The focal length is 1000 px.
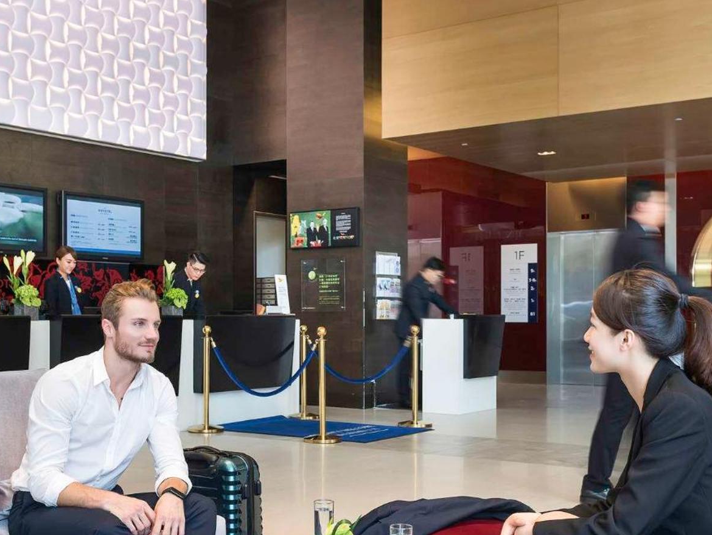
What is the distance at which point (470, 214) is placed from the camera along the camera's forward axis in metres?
14.8

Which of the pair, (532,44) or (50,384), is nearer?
(50,384)

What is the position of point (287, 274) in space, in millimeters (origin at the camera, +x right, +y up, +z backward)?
(-775, -81, -11223)

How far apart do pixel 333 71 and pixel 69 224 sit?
3.26 m

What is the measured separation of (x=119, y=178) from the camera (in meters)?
10.7

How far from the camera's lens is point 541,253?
14663mm

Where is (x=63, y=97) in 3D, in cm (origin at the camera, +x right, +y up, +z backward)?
(-294, 170, -998)

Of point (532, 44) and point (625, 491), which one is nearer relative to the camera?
point (625, 491)

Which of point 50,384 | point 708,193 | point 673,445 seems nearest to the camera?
point 673,445

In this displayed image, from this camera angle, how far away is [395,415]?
10100 mm

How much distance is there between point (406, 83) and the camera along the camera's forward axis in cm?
1027

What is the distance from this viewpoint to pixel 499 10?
9.63 metres

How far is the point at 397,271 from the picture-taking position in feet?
36.8

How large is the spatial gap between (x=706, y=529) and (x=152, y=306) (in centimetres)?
179

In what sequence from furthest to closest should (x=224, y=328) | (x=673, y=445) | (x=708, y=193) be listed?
1. (x=708, y=193)
2. (x=224, y=328)
3. (x=673, y=445)

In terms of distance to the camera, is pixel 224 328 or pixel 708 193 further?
pixel 708 193

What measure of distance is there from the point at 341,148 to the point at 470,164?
13.6 feet

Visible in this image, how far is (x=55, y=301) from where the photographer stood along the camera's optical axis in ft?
27.5

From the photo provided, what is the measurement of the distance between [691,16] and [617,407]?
4554mm

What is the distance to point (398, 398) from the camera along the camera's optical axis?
10723 mm

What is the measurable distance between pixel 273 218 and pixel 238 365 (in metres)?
3.62

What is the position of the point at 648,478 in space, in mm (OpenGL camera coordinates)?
(594, -429, -2044)

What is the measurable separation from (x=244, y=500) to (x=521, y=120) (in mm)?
6686
